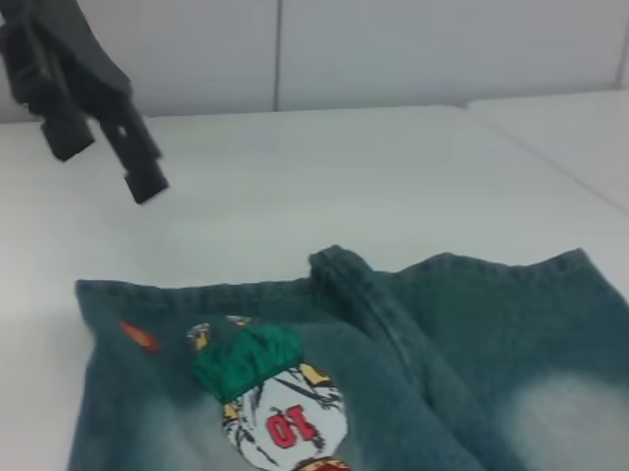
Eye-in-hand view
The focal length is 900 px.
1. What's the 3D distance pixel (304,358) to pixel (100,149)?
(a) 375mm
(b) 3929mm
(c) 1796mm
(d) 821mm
(a) 375mm
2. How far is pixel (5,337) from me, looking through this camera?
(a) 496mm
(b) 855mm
(a) 496mm
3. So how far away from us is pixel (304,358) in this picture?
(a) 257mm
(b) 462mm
(b) 462mm
